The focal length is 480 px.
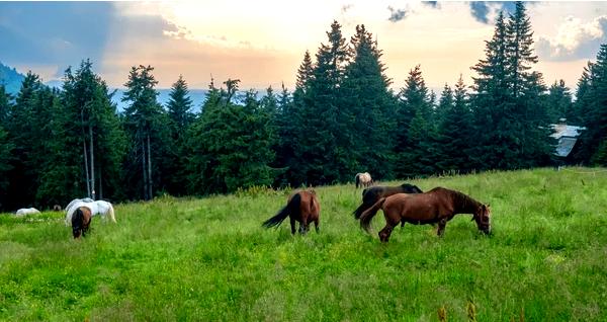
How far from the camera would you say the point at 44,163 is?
5528cm

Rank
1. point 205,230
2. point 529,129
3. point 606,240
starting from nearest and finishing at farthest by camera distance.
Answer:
point 606,240 → point 205,230 → point 529,129

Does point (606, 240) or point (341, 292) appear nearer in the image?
point (341, 292)

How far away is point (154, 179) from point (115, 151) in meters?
8.54

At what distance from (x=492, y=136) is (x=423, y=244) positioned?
43.0 metres

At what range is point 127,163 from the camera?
6319cm

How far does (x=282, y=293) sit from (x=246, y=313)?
996 millimetres

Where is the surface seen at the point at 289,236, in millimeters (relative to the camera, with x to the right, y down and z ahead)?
(-393, 2171, 13875)

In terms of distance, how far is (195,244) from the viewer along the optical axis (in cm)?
1405

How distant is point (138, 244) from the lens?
14.5 meters

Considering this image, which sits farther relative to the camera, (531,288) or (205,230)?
(205,230)

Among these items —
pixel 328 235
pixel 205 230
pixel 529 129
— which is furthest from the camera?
pixel 529 129

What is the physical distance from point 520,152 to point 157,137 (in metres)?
42.1

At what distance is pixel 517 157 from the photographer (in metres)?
50.2

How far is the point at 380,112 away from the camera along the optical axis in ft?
193

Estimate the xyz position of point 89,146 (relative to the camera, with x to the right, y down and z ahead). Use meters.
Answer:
(-23.58, -1.62, 53.09)

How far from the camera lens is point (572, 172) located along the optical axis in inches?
1017

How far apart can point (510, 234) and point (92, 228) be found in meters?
14.2

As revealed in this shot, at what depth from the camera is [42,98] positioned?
61656 millimetres

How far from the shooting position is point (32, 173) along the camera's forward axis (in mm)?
58781

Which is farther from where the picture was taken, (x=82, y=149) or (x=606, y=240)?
(x=82, y=149)

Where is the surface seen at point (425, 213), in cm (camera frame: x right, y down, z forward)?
(302, 129, 1194)

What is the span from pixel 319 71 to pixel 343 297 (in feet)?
157
